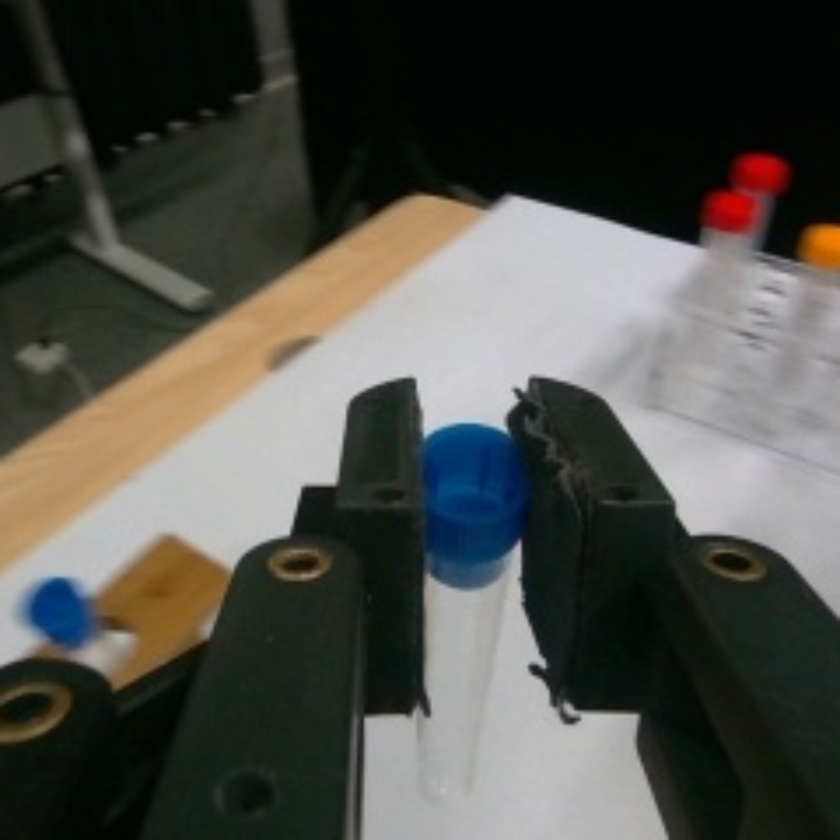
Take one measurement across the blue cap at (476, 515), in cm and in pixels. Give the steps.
Physical size ≈ 2.1 cm
Opposite edges: (476, 425), (476, 586)
Size in the image = 586 − 425 = 161 px
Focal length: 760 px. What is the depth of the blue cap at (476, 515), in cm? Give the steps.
Depth = focal length × physical size / size in the image = 760 × 2.1 / 161 = 9.9 cm
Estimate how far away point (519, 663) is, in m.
0.320
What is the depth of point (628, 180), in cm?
117.8
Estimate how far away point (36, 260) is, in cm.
182.8
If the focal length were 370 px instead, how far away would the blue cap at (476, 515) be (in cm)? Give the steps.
Depth = focal length × physical size / size in the image = 370 × 2.1 / 161 = 4.8 cm
